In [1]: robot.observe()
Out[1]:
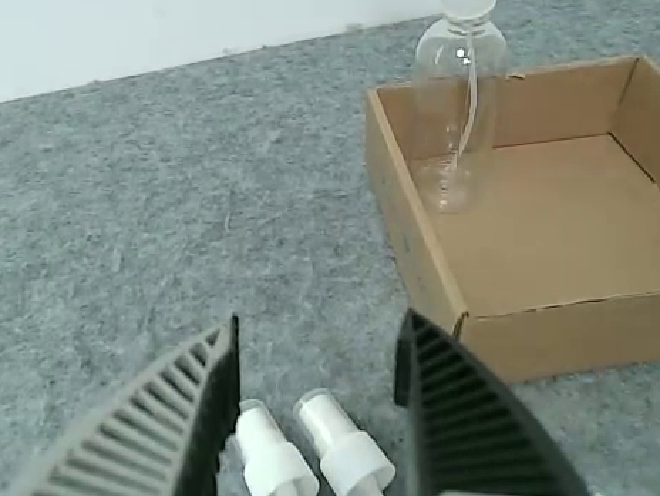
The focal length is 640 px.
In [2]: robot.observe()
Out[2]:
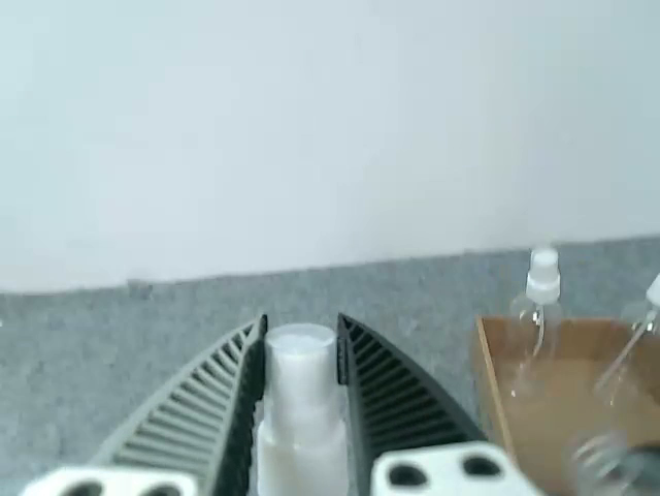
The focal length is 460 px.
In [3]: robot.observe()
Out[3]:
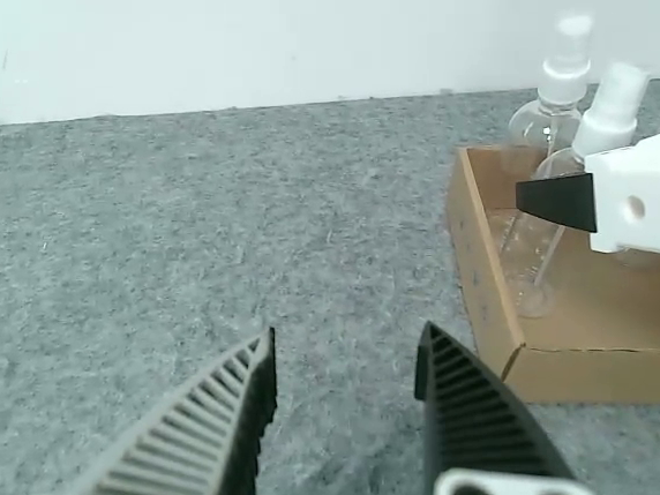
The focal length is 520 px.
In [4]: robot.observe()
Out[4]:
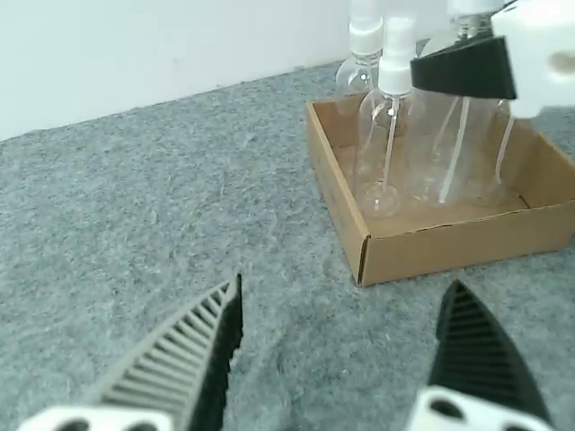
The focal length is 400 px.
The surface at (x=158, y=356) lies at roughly 9.1 cm from the camera.
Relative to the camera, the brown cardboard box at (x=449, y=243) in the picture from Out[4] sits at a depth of 26.7 cm.
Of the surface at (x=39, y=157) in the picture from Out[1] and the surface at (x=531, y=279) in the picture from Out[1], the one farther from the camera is the surface at (x=39, y=157) in the picture from Out[1].
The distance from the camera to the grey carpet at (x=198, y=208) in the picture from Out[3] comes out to 40.7 cm.
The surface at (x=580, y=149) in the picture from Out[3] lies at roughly 25.7 cm from the camera.
